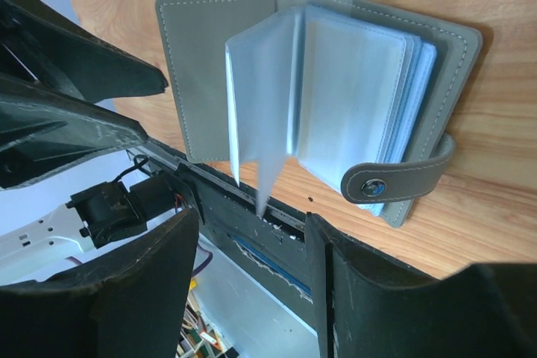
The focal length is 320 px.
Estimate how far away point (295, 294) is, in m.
0.330
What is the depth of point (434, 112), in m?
0.129
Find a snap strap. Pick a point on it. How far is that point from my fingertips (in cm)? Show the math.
Where the fingertips would meet: at (250, 216), depth ≈ 14.9 cm
Snap strap: at (397, 179), depth ≈ 12.5 cm
Forward = object depth − fingertip depth = 12.5 − 14.9 = -2.4 cm
Right of the fingertips ≈ 5.8 cm
Down from the fingertips ≈ -1.7 cm
Straight-line distance = √(forward² + right² + down²) = √((-2.4)² + 5.8² + (-1.7)²) = 6.5 cm
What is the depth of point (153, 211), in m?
0.495
